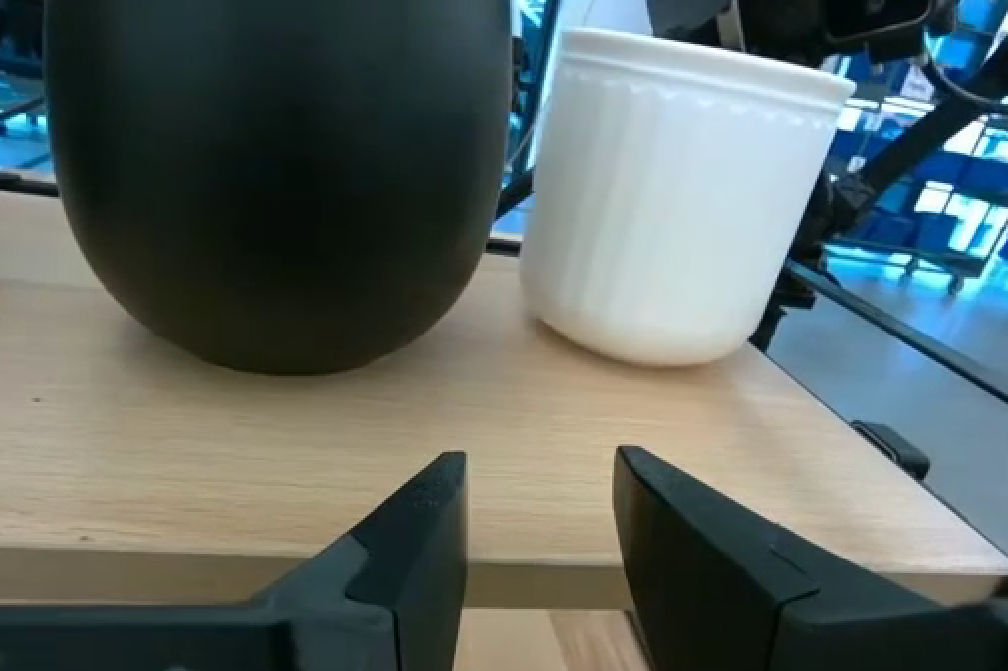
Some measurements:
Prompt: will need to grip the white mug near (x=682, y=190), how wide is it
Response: 0.072 m

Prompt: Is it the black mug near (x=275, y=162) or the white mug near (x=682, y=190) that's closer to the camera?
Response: The black mug

